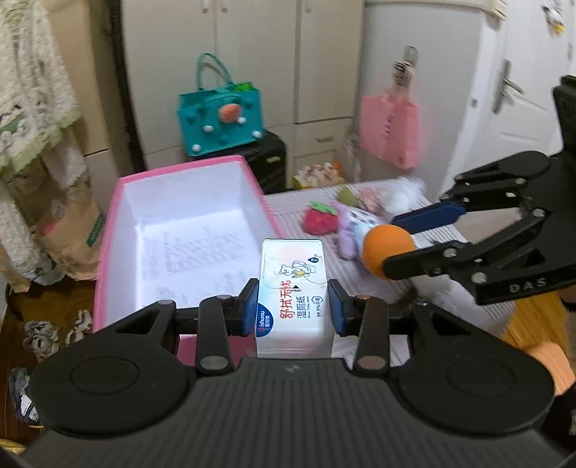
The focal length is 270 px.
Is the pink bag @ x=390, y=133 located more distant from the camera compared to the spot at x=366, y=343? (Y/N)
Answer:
Y.
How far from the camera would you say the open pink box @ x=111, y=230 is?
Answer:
0.282 m.
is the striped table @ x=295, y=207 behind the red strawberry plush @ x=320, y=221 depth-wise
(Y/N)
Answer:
Y.
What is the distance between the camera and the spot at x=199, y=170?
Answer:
0.402 m.
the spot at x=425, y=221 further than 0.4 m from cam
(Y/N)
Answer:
N.
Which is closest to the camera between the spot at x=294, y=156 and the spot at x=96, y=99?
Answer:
The spot at x=96, y=99.
